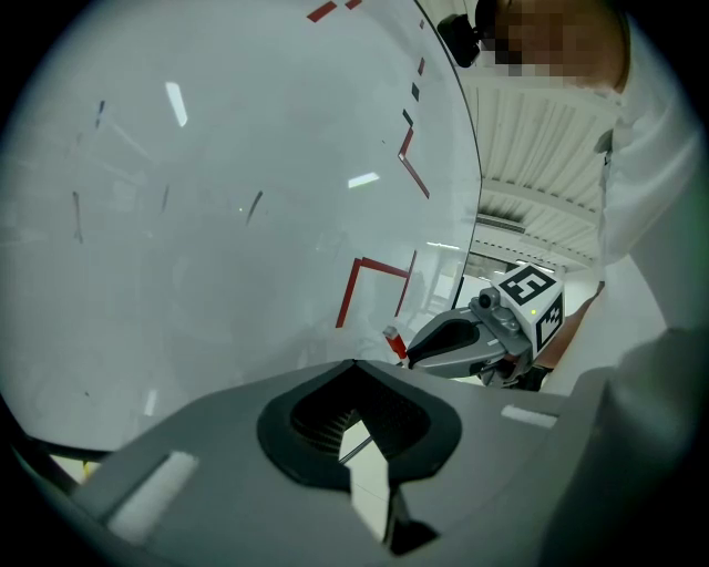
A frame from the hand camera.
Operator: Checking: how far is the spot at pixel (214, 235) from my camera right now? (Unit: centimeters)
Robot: 7.9 centimeters.
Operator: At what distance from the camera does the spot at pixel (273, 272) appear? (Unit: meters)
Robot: 0.114 meters.
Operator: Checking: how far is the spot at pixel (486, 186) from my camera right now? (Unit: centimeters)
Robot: 189.0 centimeters.
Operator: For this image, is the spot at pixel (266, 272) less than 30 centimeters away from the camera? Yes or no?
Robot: Yes.
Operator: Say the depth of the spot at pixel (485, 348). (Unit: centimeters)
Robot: 14.5 centimeters.
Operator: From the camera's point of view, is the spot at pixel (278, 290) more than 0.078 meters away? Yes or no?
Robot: Yes.
